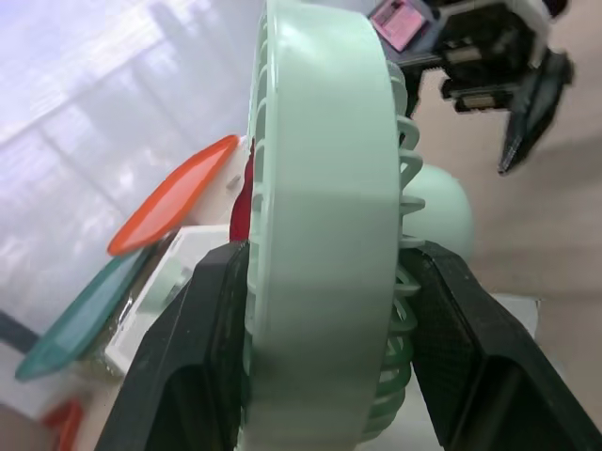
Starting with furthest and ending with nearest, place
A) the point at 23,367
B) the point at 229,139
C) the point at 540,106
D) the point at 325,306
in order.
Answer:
the point at 229,139, the point at 23,367, the point at 540,106, the point at 325,306

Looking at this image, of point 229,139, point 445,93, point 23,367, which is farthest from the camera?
point 229,139

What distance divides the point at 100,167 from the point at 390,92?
0.80 metres

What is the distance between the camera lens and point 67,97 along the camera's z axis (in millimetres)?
714

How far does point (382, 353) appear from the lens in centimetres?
6.6

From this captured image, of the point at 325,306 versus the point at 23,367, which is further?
the point at 23,367

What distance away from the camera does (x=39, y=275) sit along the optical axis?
670 millimetres

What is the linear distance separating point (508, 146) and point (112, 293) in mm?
506

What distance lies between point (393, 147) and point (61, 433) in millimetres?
515

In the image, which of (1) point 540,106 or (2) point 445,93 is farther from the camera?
(2) point 445,93

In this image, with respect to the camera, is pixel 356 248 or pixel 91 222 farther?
pixel 91 222

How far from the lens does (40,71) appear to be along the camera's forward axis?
0.69m

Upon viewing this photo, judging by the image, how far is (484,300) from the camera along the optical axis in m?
0.07

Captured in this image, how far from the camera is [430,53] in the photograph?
0.736 ft

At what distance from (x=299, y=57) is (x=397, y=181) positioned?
0.103 feet

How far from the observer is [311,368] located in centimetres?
6.5

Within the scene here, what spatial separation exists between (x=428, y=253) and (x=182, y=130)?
0.88m

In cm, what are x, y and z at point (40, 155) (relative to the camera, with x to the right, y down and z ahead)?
(-48.4, -13.0, 68.2)

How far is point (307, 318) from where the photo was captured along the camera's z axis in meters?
0.06

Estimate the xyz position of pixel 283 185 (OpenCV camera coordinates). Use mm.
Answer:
(-3, -7, 61)

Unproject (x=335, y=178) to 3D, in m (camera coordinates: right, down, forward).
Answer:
(0.006, -0.008, 0.063)

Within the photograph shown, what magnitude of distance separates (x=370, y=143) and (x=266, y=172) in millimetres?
19

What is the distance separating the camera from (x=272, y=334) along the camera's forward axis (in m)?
0.06
